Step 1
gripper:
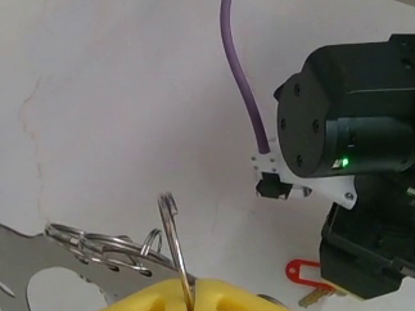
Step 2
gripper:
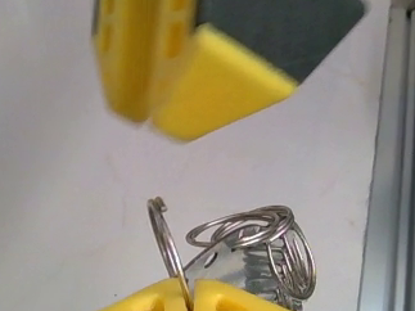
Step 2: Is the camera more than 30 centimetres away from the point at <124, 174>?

Yes

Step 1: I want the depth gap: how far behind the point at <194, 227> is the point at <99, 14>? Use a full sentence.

With the point at <194, 227> set to zero depth, the point at <99, 14> sits at 19.6 centimetres.

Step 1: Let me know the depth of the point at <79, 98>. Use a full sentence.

The point at <79, 98> has a depth from the camera of 56.1 centimetres.

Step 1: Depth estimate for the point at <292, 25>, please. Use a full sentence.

The camera sees the point at <292, 25> at a depth of 68.1 centimetres.

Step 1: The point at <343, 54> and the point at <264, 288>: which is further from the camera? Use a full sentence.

Comparing how far the point at <343, 54> and the point at <264, 288> are from the camera, the farther is the point at <264, 288>.

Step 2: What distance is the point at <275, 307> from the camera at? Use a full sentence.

The point at <275, 307> appears at a camera distance of 8.1 centimetres.

